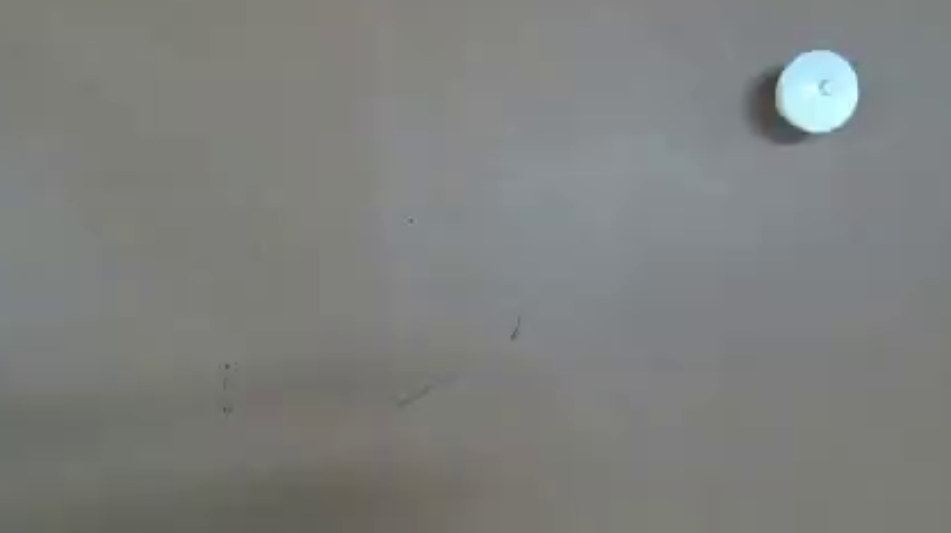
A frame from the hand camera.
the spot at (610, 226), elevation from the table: 0.0 inches
